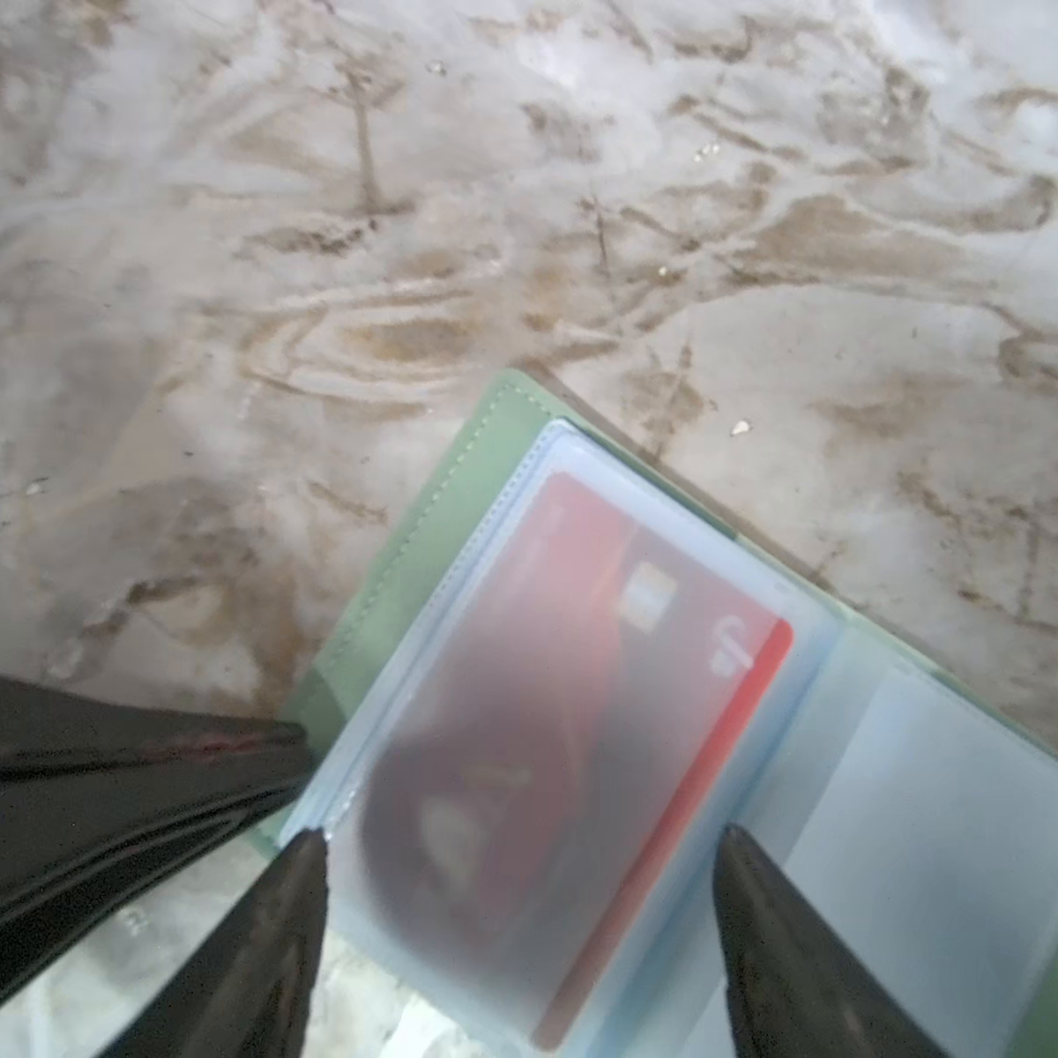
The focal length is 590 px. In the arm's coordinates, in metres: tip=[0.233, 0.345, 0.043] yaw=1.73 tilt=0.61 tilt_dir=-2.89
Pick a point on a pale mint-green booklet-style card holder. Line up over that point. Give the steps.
Pale mint-green booklet-style card holder: at (584, 685)
Where the gripper would land: (523, 810)
Offset right in the picture ~ 0.013 m
Offset up in the picture ~ 0.023 m
Picture right, in the arm's axes = (cos(yaw), sin(yaw)) = (cos(1.73), sin(1.73)) = (-0.159, 0.987)
Picture up, in the arm's axes = (-sin(yaw), cos(yaw)) = (-0.987, -0.159)
Move = offset right * picture right + offset up * picture up = 0.013 * (-0.159, 0.987) + 0.023 * (-0.987, -0.159) = (-0.025, 0.009) m
New position = tip + move = (0.233, 0.345) + (-0.025, 0.009) = (0.208, 0.354) m
Length of the move = sqrt((-0.025)**2 + 0.009**2) = 0.027 m
Lined up before moving (within 0.02 m)? 0.027 >= 0.02, so no
